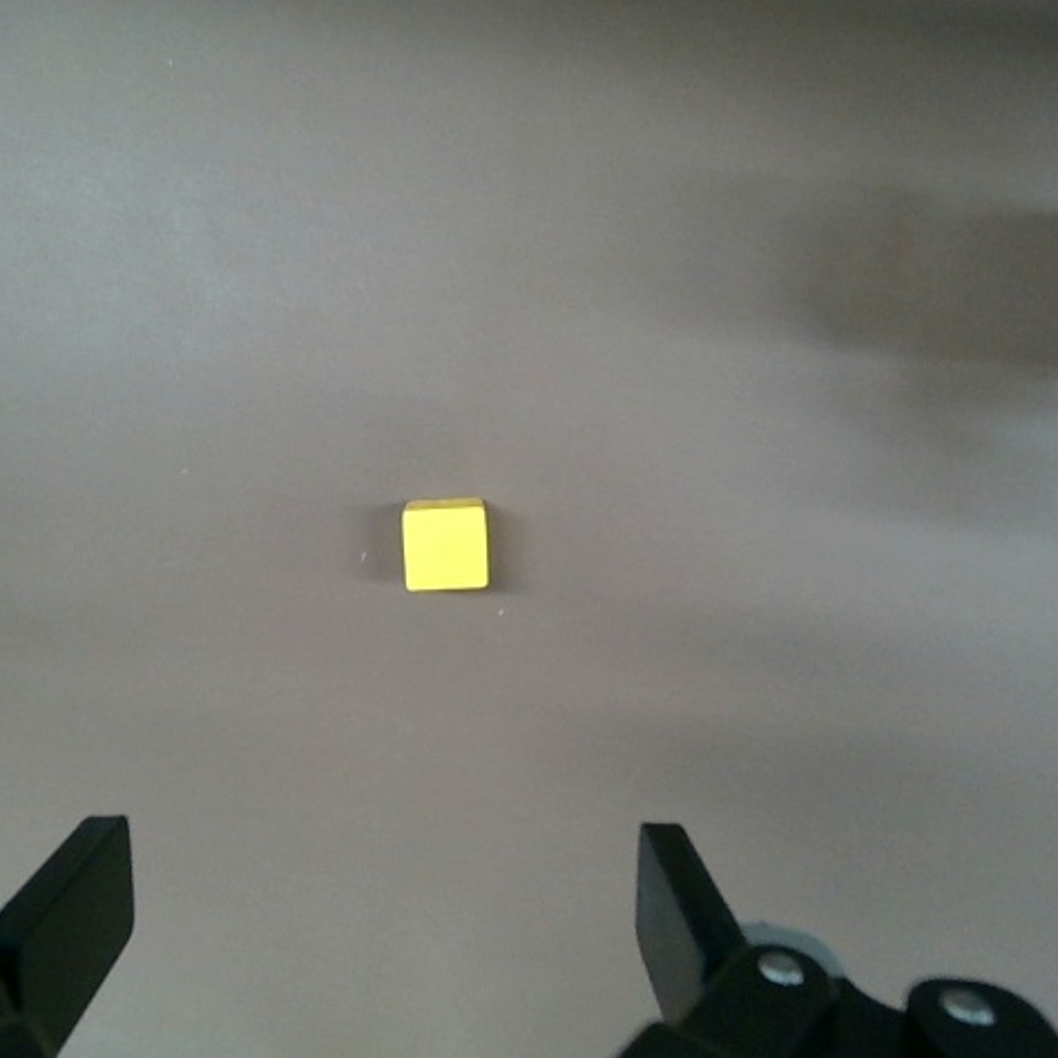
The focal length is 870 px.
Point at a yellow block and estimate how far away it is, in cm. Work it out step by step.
Position in the image: (447, 532)
Endpoints: (443, 501), (447, 588)
Apparent size = sqrt((447 - 443)**2 + (588 - 501)**2) = 87 px
True size ~ 5.3 cm
Distance from the camera = focal length * true size / apparent size = 870 * 5.3 / 87 = 53.0 cm
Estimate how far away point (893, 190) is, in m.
0.53
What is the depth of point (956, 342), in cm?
53.6
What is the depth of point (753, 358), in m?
0.54
